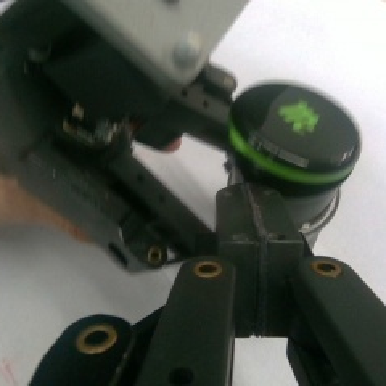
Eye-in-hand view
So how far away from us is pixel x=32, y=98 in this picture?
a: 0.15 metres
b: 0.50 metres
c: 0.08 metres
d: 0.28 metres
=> c
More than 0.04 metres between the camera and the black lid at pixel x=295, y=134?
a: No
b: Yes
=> b
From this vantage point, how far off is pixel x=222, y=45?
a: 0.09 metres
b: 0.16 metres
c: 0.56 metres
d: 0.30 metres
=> d
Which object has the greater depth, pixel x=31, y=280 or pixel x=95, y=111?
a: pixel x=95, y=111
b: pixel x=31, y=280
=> b
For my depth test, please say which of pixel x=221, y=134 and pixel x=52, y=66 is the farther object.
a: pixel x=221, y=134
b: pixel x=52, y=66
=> a
